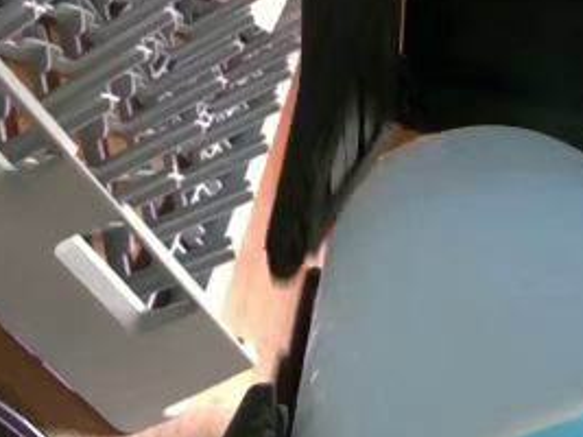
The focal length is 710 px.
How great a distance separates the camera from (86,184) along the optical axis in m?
0.307

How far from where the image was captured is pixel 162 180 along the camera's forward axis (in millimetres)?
476

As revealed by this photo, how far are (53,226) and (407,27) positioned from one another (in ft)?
0.672

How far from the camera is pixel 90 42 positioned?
1.645ft

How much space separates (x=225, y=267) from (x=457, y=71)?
1.061 feet

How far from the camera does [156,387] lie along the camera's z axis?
38.3 cm

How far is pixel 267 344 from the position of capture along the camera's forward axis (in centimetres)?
57.0

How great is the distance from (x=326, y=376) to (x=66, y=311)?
30.0 centimetres

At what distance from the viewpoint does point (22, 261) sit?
336 mm

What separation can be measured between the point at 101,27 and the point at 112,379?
0.818ft

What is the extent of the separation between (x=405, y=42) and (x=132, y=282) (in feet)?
0.746

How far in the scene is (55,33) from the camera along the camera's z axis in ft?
1.561

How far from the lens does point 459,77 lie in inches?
7.08

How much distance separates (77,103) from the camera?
17.23 inches

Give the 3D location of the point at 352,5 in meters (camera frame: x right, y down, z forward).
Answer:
(0.012, -0.043, 0.139)

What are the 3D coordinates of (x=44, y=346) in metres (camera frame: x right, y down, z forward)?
(-0.126, 0.065, 0.370)

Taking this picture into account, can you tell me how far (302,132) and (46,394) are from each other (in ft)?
0.968

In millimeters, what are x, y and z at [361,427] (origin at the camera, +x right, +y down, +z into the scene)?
(6, 19, 65)
